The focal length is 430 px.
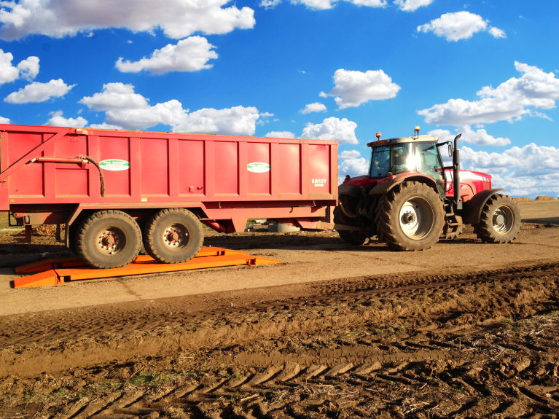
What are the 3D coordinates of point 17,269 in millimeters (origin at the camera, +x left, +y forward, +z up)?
(4854, 7930, -1122)

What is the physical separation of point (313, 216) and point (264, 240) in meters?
3.52

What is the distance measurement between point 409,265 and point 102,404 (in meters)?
6.46

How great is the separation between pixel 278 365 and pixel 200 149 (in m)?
5.81

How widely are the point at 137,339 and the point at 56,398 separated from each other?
3.97ft

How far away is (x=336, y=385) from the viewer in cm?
302

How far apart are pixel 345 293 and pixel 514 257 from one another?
4.79m

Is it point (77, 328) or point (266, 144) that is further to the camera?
point (266, 144)

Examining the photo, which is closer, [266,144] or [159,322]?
[159,322]

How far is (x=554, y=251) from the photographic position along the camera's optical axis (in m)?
9.64

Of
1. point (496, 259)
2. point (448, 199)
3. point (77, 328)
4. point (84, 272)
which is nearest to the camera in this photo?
point (77, 328)

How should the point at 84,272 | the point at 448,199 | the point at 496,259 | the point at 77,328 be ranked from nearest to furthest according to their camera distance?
the point at 77,328, the point at 84,272, the point at 496,259, the point at 448,199

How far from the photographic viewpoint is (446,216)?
10.6 metres

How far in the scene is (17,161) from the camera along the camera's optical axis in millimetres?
7229

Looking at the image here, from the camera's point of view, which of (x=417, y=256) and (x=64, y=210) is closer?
(x=64, y=210)

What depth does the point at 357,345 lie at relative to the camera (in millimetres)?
3850

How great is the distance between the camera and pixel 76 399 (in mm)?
2881

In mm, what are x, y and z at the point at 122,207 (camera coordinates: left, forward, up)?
(2842, 7796, 40)

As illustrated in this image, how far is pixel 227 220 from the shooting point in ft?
29.9

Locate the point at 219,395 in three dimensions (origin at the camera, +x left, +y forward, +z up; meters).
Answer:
(0.40, 2.91, -1.25)

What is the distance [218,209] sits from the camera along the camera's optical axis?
344 inches

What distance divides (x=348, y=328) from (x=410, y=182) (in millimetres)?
6088

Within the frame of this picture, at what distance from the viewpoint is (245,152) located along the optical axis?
29.0ft
